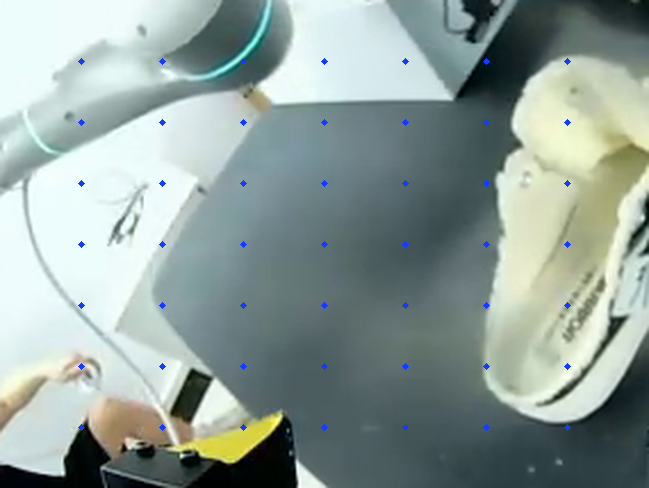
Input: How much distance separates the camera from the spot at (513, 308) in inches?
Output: about 10.6 inches
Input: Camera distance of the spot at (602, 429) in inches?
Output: about 9.3 inches
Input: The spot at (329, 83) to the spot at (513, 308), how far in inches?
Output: about 16.9 inches
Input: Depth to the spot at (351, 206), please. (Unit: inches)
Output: about 19.6 inches
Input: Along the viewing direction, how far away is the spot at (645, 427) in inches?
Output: about 8.6 inches
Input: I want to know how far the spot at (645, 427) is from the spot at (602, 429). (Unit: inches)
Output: about 1.1 inches
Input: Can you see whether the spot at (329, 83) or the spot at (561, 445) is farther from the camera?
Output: the spot at (329, 83)
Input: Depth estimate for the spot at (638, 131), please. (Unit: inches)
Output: about 8.9 inches
